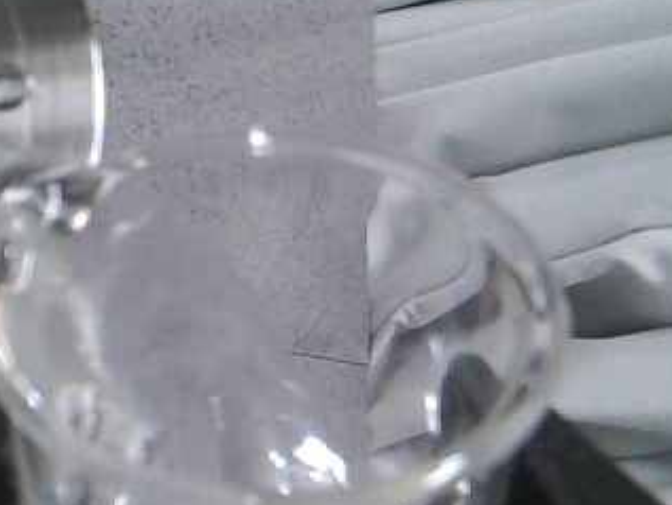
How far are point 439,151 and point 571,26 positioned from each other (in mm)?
94

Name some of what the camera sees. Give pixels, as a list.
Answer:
- beaker [270, 433]

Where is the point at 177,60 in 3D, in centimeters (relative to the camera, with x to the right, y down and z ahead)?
(-6.2, -7.5, 39.7)

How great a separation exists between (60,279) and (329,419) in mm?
38

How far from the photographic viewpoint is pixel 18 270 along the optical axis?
9.1cm

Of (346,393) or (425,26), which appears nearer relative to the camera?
(346,393)

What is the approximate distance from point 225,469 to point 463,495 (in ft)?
0.079

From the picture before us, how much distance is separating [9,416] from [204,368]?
0.065ft

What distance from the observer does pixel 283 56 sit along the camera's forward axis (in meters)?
0.481

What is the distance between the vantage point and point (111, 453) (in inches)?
3.86

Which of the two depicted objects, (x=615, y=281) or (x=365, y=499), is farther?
(x=615, y=281)

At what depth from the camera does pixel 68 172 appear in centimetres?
11.4

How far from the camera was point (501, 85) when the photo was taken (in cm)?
54.7

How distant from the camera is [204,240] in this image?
0.110m

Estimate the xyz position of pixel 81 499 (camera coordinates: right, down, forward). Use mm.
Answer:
(-15, 15, 63)

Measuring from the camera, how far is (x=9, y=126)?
11.3 centimetres

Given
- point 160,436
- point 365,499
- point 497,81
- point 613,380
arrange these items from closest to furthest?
point 365,499 < point 160,436 < point 613,380 < point 497,81

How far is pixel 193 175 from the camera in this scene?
0.113 m
